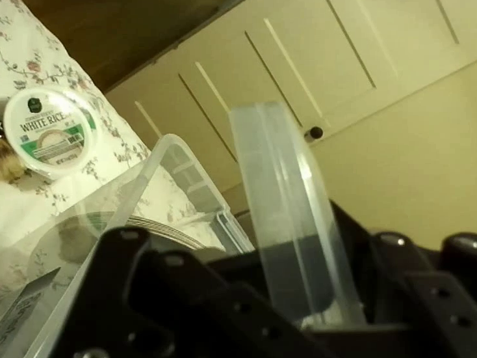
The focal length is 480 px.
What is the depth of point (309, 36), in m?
1.963
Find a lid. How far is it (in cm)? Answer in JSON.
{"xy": [51, 137], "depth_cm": 67.4}
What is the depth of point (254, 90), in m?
2.097
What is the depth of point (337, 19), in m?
1.921
